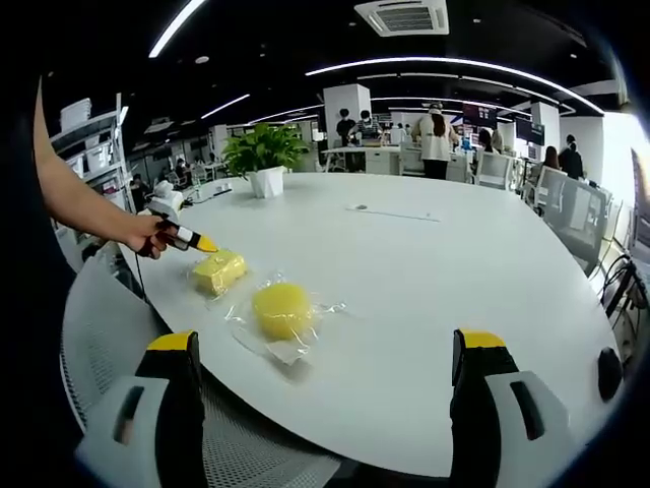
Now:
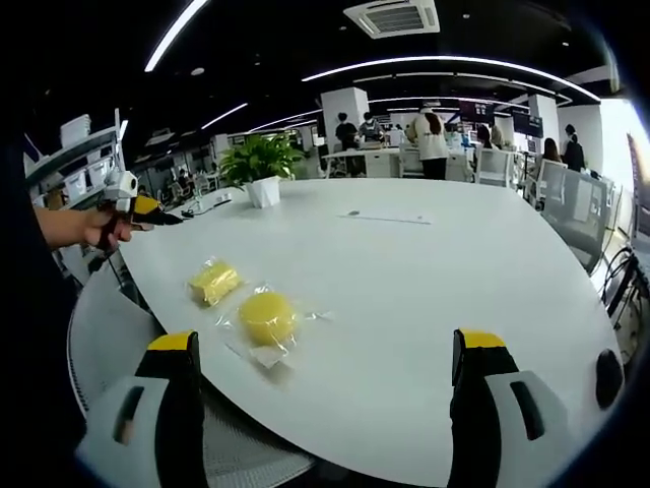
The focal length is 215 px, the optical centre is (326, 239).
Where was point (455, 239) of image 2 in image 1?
[463, 238]
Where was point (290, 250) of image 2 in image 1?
[300, 241]
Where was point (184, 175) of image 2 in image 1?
[181, 164]
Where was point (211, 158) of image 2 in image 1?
[209, 148]
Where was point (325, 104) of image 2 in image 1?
[327, 99]
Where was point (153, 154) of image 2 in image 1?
[152, 142]
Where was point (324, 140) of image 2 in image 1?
[324, 136]
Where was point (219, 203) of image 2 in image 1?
[219, 193]
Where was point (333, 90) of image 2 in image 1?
[336, 86]
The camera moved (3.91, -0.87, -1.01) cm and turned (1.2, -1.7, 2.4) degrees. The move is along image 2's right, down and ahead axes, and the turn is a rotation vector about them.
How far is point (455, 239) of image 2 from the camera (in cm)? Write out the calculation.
Same point in image 1: (463, 238)
Lens distortion: too large to triangulate
Estimated depth ≈ 44.6 cm
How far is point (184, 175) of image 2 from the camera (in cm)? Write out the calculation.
Same point in image 1: (181, 164)
Lens distortion: too large to triangulate
Estimated depth ≈ 524.4 cm
